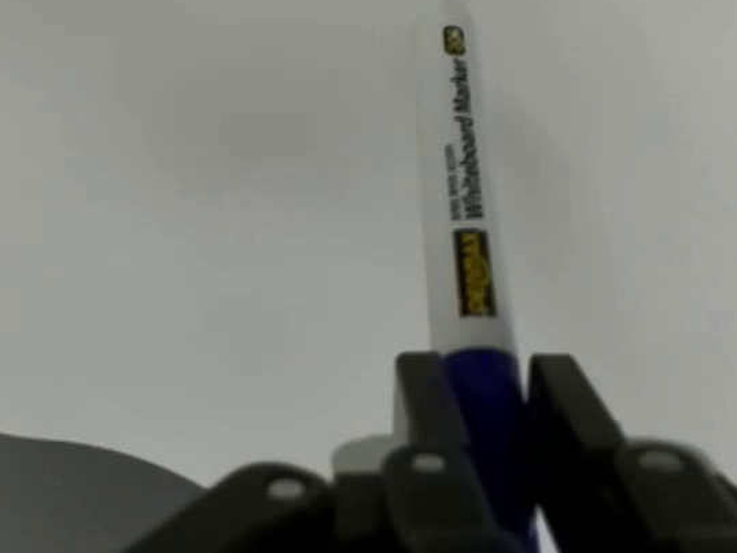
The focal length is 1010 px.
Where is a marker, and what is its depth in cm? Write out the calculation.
Position in the image: (461, 232)
Edge pixels: (428, 294), (503, 284)
Size in the image = √((503 − 428)² + (294 − 284)²) = 76 px
Actual size ≈ 1.3 cm
Distance = focal length × actual size / size in the image = 1010 × 1.3 / 76 = 17.3 cm
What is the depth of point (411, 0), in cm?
28.5
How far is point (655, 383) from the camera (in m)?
0.339
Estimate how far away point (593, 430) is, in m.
0.139
